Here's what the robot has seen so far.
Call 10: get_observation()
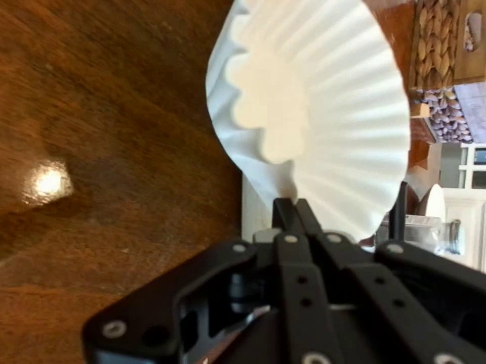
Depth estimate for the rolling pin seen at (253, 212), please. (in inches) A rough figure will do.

The depth of the rolling pin seen at (253, 212) is 11 inches.

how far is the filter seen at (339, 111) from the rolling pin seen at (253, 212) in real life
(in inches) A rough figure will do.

The estimated distance from the filter seen at (339, 111) to the rolling pin seen at (253, 212) is 4 inches.

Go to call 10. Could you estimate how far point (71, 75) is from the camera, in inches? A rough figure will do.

Point (71, 75) appears at a camera distance of 7 inches.

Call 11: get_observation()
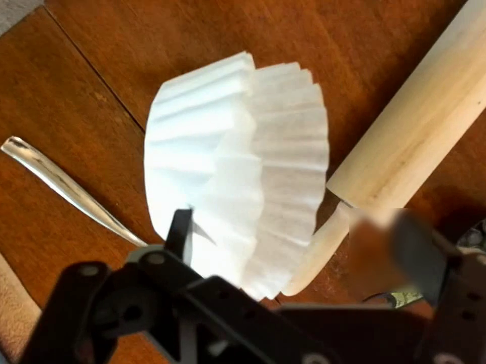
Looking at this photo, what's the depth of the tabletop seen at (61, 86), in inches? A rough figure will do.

From the lens, the tabletop seen at (61, 86) is about 11 inches away.

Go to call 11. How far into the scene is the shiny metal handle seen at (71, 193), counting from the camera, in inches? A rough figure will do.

The shiny metal handle seen at (71, 193) sits 11 inches from the camera.

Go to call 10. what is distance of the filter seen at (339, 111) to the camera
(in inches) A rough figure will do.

The z-distance from the camera to the filter seen at (339, 111) is 8 inches.

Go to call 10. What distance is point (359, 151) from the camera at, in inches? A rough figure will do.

Measured from the camera, point (359, 151) is 8 inches away.

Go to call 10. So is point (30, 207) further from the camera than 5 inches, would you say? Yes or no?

yes

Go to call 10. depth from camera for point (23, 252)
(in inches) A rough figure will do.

In camera coordinates, point (23, 252) has a depth of 6 inches.

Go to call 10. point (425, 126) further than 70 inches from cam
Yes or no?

no

